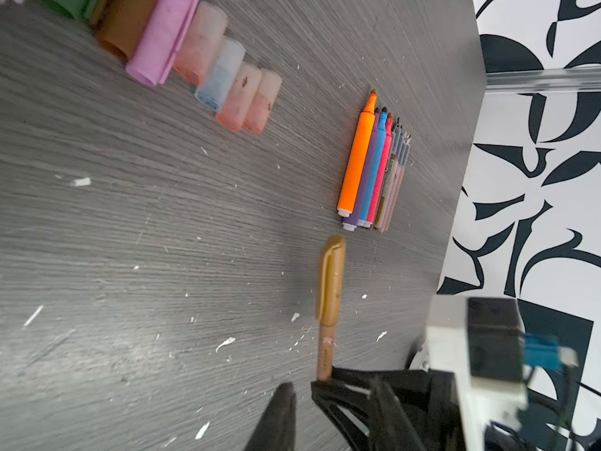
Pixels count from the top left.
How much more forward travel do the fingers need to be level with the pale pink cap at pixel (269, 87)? Approximately 0.152m.
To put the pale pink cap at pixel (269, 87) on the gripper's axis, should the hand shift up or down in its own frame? Up.
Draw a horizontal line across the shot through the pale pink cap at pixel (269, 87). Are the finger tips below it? Yes.
